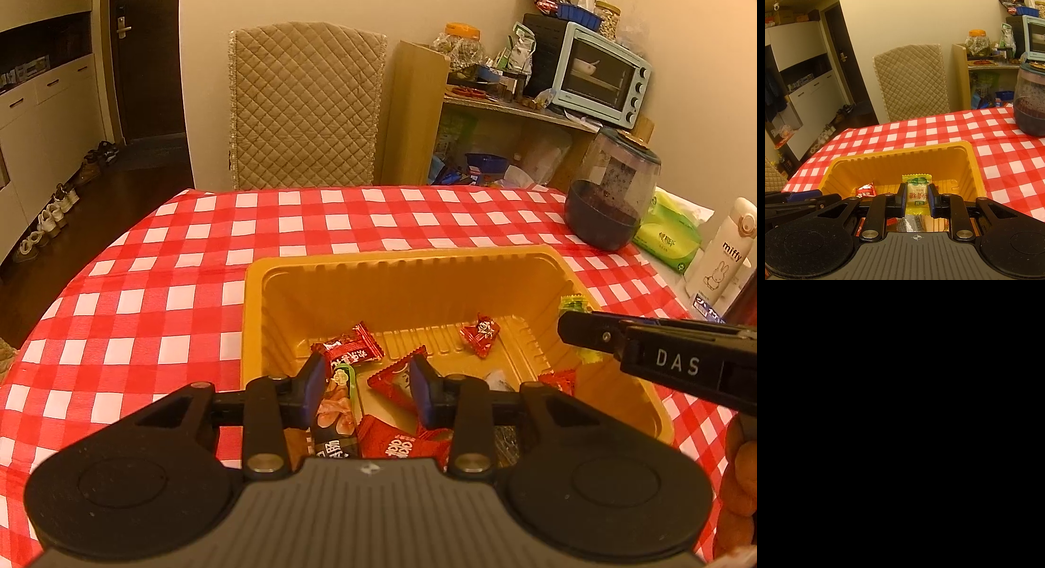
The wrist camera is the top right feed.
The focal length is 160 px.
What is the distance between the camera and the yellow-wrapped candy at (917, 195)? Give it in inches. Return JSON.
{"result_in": 5.4}
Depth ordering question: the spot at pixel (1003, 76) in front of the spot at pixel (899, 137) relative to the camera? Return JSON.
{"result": false}
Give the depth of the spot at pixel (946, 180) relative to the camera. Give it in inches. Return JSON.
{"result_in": 11.1}
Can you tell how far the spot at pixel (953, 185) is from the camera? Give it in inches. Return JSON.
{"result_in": 10.6}
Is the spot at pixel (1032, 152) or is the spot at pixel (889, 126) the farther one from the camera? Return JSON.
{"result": "spot at pixel (889, 126)"}
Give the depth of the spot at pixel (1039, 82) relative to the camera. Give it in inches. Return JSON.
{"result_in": 9.3}
